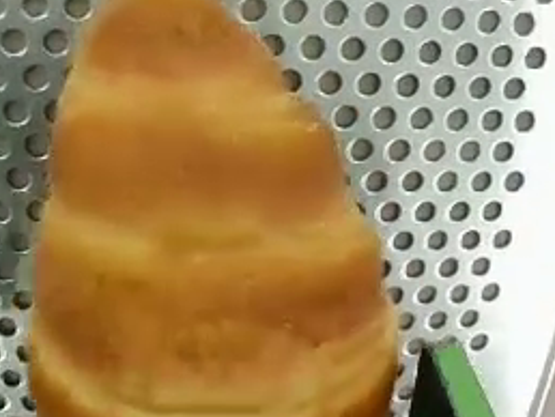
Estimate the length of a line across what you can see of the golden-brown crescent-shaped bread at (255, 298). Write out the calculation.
True size ≈ 5.8 cm
Edges: (37, 298), (383, 298)
Apparent size = 383 - 37 = 346 px
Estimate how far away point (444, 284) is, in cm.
16.7
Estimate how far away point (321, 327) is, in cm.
11.8
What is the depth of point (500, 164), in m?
0.16
